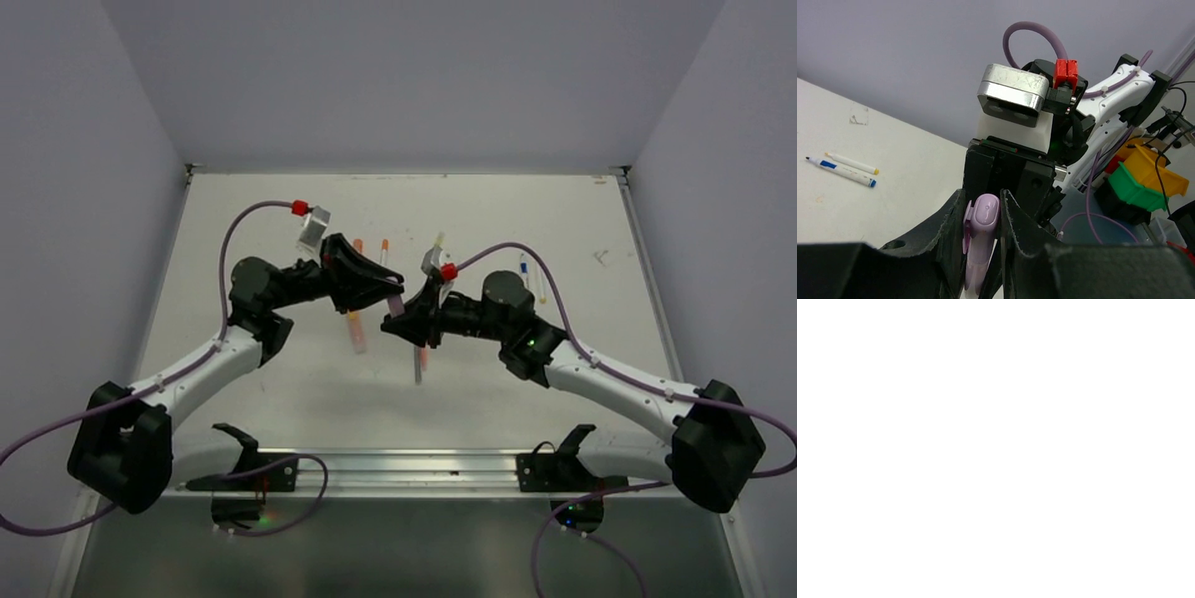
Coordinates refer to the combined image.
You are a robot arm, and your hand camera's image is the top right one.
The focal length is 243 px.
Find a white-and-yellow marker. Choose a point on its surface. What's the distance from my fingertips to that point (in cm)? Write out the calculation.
Where the fingertips would meet: at (986, 191), depth ≈ 14.8 cm
White-and-yellow marker: at (852, 163), depth ≈ 51.0 cm
Ahead = object depth − fingertip depth = 51.0 − 14.8 = 36.2 cm
Right of the fingertips ≈ -30.5 cm
Down from the fingertips ≈ 0.1 cm
Total distance = √(ahead² + right² + down²) = √(36.2² + (-30.5)² + 0.1²) = 47.3 cm
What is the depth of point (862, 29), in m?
0.66
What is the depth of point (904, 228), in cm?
45.6
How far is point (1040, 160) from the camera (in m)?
0.18
